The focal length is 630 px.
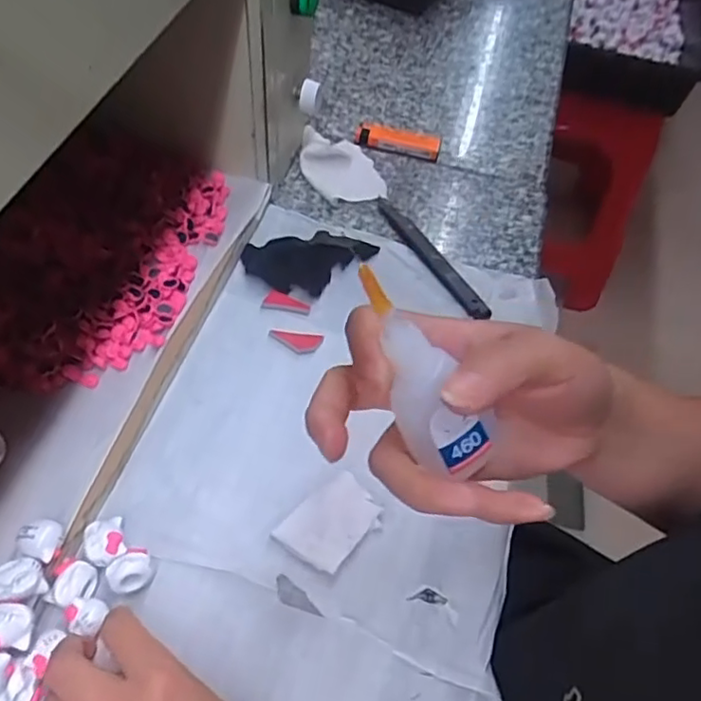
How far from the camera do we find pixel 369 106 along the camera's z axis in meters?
0.64

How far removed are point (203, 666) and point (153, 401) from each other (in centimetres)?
16.4

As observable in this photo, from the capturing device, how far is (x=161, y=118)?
1.601 feet

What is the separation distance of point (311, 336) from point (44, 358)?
0.18m

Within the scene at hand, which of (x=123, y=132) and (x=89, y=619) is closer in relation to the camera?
(x=89, y=619)

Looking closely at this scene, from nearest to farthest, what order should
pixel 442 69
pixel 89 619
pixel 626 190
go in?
pixel 89 619, pixel 442 69, pixel 626 190

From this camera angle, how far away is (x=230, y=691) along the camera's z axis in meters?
0.32

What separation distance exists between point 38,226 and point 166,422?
17.7cm

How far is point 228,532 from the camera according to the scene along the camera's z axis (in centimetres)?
37.1

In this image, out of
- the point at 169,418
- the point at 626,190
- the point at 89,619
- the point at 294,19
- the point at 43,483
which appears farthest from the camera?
the point at 626,190

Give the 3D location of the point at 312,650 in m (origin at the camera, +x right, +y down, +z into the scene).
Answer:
(-0.021, 0.163, 0.339)

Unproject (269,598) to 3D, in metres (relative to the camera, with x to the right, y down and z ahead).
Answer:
(-0.045, 0.139, 0.350)

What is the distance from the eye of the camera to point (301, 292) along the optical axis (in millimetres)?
484

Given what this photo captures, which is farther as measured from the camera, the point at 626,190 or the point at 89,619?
the point at 626,190

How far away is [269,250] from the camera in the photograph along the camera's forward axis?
50.1 cm

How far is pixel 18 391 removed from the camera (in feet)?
1.30

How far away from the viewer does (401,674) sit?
336 millimetres

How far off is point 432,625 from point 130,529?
0.18 metres

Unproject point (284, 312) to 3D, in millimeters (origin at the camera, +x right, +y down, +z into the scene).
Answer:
(-50, -28, 468)

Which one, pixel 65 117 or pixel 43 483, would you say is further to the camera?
pixel 65 117

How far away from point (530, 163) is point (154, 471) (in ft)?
1.49

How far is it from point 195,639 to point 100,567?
67 mm

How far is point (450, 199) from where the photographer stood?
0.57 meters
